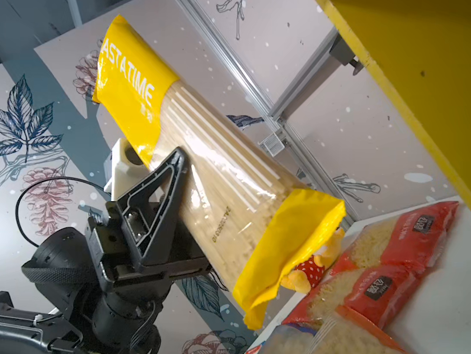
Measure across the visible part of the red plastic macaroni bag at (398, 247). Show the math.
True size ≈ 23.8 cm
Opposite edges: (329, 270), (448, 231)
Apparent size = √((448 − 329)² + (270 − 231)²) = 125 px
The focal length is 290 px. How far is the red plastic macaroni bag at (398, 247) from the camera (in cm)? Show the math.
Depth = focal length × true size / apparent size = 290 × 23.8 / 125 = 55.2 cm
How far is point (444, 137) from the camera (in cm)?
26.2
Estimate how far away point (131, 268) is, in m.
0.23
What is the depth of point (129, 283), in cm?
22.0
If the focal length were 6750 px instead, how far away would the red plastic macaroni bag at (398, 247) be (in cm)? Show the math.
Depth = focal length × true size / apparent size = 6750 × 23.8 / 125 = 1285.2 cm
